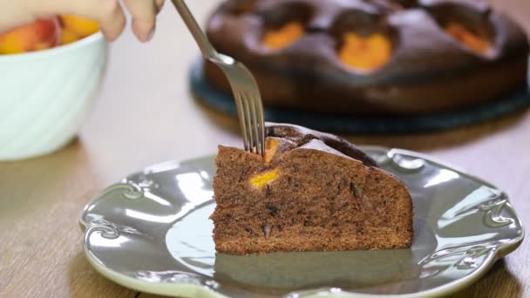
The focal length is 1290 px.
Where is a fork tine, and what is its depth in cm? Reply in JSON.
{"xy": [260, 122], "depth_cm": 71.2}
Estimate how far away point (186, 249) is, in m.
0.69
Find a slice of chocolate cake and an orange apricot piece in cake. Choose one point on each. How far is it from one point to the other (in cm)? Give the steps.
Slice of chocolate cake: at (307, 197), depth ≈ 70.4 cm
Orange apricot piece in cake: at (365, 50), depth ≈ 89.8 cm
Offset in the image plane ≈ 10.6 cm
Depth offset = 89.8 − 70.4 = 19.4 cm
Total distance = √(offset in the image plane² + depth offset²) = √(10.6² + 19.4²) = 22.1 cm
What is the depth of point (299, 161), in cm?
69.5
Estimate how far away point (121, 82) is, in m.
1.00
